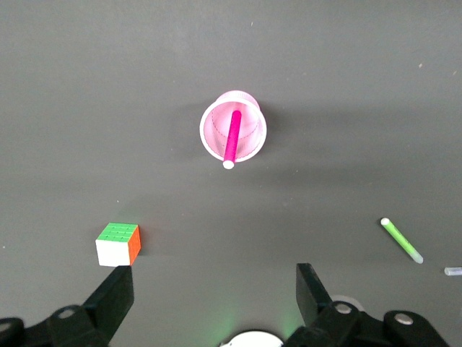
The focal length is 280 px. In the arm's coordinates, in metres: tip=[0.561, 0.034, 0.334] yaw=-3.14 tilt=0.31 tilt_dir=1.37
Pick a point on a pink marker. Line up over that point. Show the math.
Pink marker: pixel (233, 135)
Spot straight below the gripper: (235, 158)
Error right in the image ≈ -0.005 m
Error up in the image ≈ 0.025 m
Image right, in the arm's axes = (cos(yaw), sin(yaw)) = (cos(-3.14), sin(-3.14)) = (-1.000, -0.002)
Image up, in the arm's axes = (-sin(yaw), cos(yaw)) = (0.002, -1.000)
Move = error right × image right + error up × image up = -0.005 × (-1.000, -0.002) + 0.025 × (0.002, -1.000) = (0.005, -0.025) m
Goal = tip + move = (0.561, 0.034) + (0.005, -0.025) = (0.566, 0.009) m
Distance to move = √(0.005² + (-0.025)²) = 0.025 m
Lined up before the move (within 0.02 m)? 0.025 ≥ 0.02, so no
